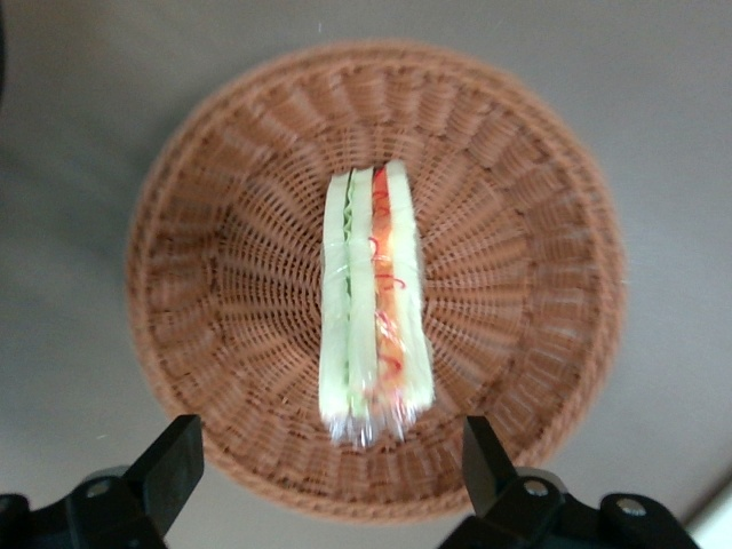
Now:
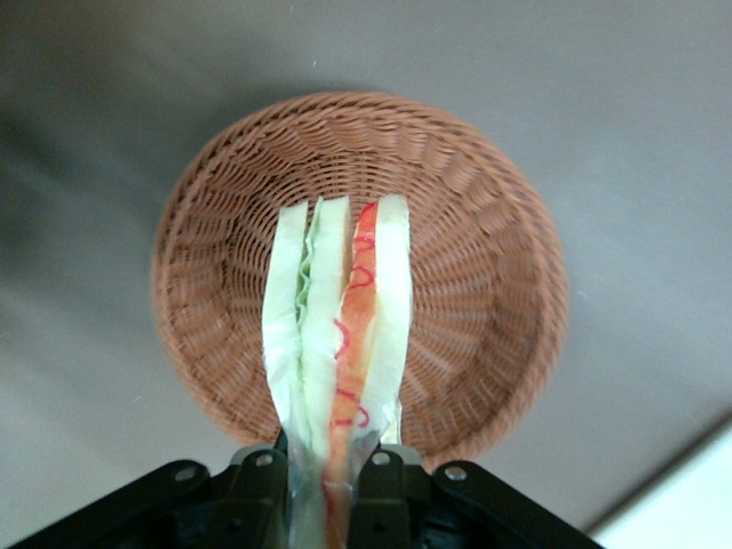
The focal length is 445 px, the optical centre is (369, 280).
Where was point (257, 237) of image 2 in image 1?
[255, 227]
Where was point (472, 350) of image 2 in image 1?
[507, 351]
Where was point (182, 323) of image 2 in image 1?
[162, 332]
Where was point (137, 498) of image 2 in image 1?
on the gripper
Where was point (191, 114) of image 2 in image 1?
[175, 87]
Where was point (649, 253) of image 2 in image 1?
[694, 232]
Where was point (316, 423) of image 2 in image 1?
moved
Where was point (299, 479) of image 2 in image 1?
moved
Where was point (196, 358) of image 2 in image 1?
[178, 377]
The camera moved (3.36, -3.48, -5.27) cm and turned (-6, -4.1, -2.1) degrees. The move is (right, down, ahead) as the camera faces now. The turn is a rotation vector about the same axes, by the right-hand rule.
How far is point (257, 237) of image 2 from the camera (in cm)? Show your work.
Match in image 1: (255, 227)
Lens distortion: small
With the camera's turn undone = (255, 227) rotated by (6, 4.1, 2.1) degrees = (289, 177)
Disparity in y = 177 - 237 = -60 px
Pixels from centre = 177 - 280 = -103 px
Depth = (focal length * move down - pixels from centre * move ahead) / disparity = (445 * (-3.48) - (-103) * (-5.27)) / (-60) = (-1548.6 - 542.81) / (-60) = -2091.41 / (-60) = 34.9 cm
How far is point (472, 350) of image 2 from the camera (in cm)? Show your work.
Match in image 1: (507, 351)
Lens distortion: small
With the camera's turn undone = (507, 351) rotated by (6, 4.1, 2.1) degrees = (539, 311)
Disparity in x = 539 - 472 = 67 px
Pixels from centre = 539 - 369 = 170 px
Depth = (focal length * move right - pixels from centre * move ahead) / disparity = (445 * 3.36 - 170 * (-5.27)) / 67 = (1495.2 - (-895.9)) / 67 = 2391.1 / 67 = 35.7 cm
